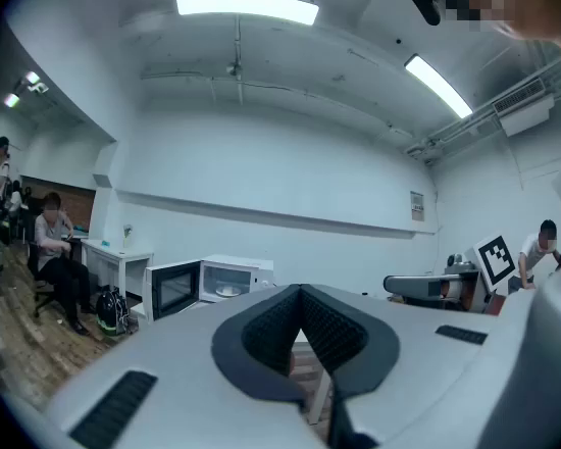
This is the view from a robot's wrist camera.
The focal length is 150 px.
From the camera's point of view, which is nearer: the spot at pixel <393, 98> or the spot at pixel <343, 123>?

Of the two, the spot at pixel <393, 98> and the spot at pixel <343, 123>, the one nearest the camera is the spot at pixel <393, 98>.

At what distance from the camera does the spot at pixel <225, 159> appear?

From the lens, the spot at pixel <225, 159> is about 1.79 m away.

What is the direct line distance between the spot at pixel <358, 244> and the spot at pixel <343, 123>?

In the real scene, the spot at pixel <358, 244> and the spot at pixel <343, 123> are separated by 1.93 m, point to point.

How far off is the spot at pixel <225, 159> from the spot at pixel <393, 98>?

The direct distance between the spot at pixel <393, 98> and the spot at pixel <225, 159> works out to 2.51 m.

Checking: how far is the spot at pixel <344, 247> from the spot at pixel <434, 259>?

Between the spot at pixel <344, 247> and the spot at pixel <434, 259>, the distance is 2.24 m.

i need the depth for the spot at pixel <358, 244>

From where the picture was taken, the spot at pixel <358, 244> is about 2.06 m away.

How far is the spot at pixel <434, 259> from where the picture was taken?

From the lens, the spot at pixel <434, 259> is about 2.23 m away.

